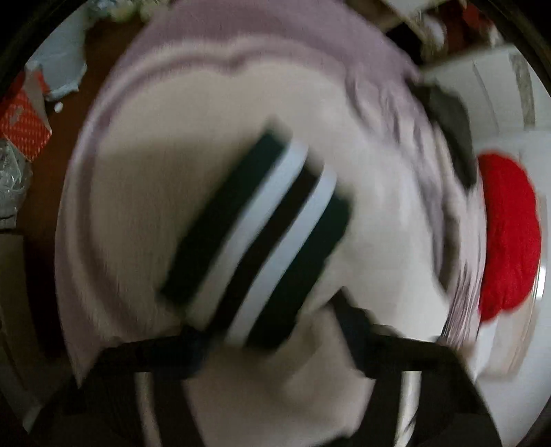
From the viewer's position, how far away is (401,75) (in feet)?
0.825

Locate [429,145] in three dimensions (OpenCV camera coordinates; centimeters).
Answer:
(24.5, -14.1, 25.5)

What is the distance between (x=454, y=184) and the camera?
29.1 centimetres

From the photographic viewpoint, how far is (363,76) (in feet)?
0.698

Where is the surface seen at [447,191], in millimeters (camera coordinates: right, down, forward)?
(285, -71, 265)

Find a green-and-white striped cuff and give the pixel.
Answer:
(262,224)

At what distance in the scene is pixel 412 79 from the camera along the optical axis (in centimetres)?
26.8

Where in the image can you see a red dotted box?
[22,131]

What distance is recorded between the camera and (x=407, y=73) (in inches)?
10.40

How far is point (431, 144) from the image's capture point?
26.0 centimetres

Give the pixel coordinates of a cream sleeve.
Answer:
(292, 372)

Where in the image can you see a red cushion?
(510, 237)

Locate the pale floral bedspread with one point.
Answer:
(244, 44)

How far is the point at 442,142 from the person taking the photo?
0.895 ft

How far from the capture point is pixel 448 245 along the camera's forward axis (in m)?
0.260
